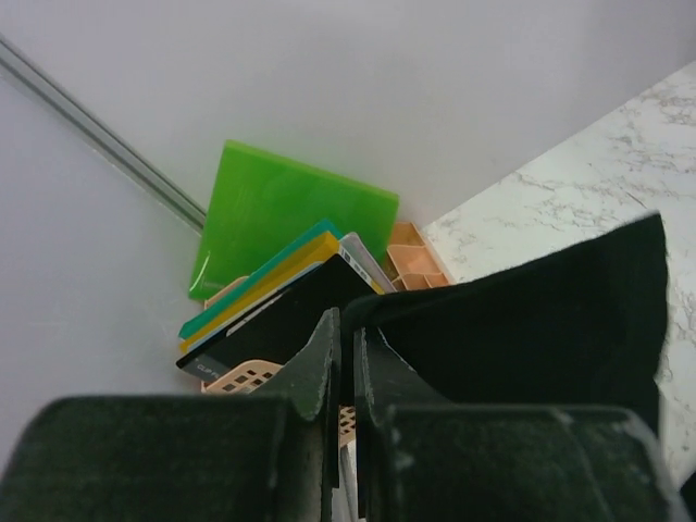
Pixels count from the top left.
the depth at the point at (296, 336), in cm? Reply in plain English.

About 51.4 centimetres from the camera.

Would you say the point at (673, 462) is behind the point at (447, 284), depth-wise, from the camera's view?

No

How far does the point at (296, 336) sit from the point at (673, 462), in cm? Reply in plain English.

It comes to 44.1 centimetres.

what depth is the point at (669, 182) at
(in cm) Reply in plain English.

Maybe 64.8 centimetres.

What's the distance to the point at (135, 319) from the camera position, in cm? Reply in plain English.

Its depth is about 52.1 centimetres.

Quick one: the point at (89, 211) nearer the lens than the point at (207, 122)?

Yes

